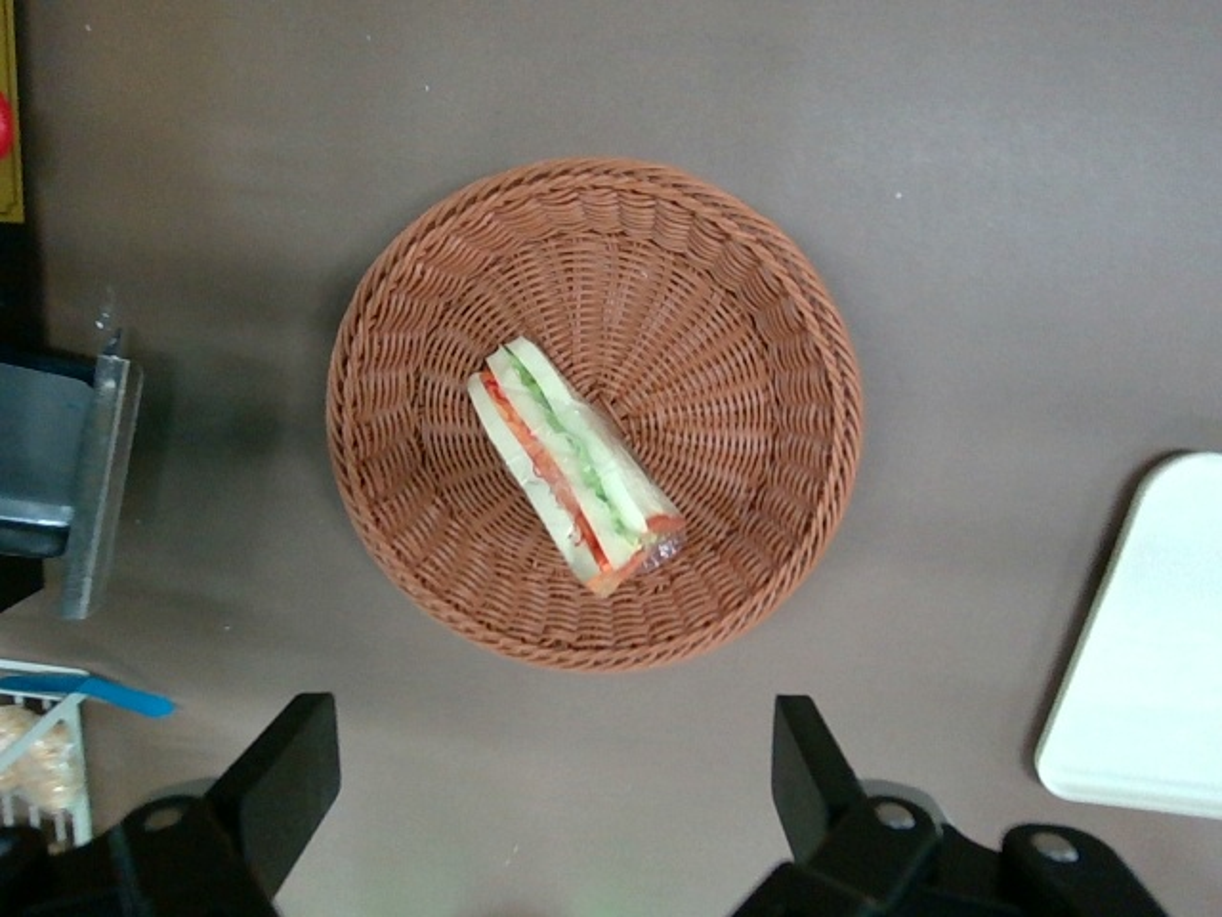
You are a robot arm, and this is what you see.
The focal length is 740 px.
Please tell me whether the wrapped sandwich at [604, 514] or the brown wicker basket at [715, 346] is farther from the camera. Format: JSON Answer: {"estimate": "brown wicker basket"}
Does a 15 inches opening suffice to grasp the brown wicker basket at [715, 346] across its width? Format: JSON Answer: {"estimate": true}
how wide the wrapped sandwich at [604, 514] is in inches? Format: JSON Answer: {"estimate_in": 2.1}
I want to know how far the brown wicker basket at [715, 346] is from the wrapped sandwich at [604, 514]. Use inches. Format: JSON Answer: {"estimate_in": 5.2}
